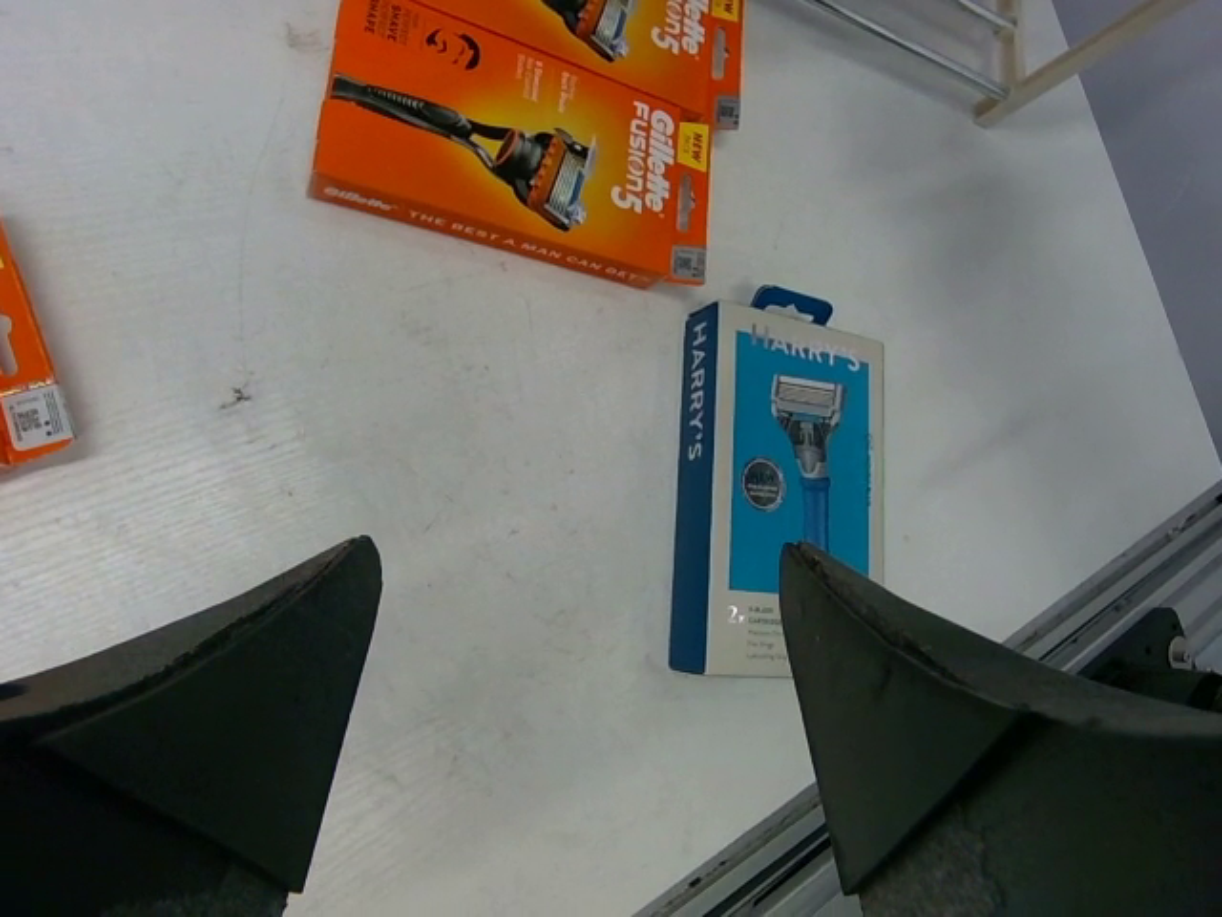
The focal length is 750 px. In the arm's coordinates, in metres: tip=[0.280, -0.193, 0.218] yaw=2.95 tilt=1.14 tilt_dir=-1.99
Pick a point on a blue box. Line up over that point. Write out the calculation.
Blue box: at (783, 392)
Spot straight below the gripper: (397, 588)
Offset right in the picture ≈ 0.186 m
Offset up in the picture ≈ 0.104 m
Picture right, in the arm's axes = (cos(yaw), sin(yaw)) = (cos(2.95), sin(2.95)) = (-0.982, 0.190)
Picture up, in the arm's axes = (-sin(yaw), cos(yaw)) = (-0.190, -0.982)
Move = offset right × picture right + offset up × picture up = 0.186 × (-0.982, 0.190) + 0.104 × (-0.190, -0.982) = (-0.202, -0.067) m
New position = tip + move = (0.280, -0.193) + (-0.202, -0.067) = (0.078, -0.260) m
Length of the move = √((-0.202)² + (-0.067)²) = 0.213 m
Lined up already (within 0.02 m)? 0.213 ≥ 0.02, so no
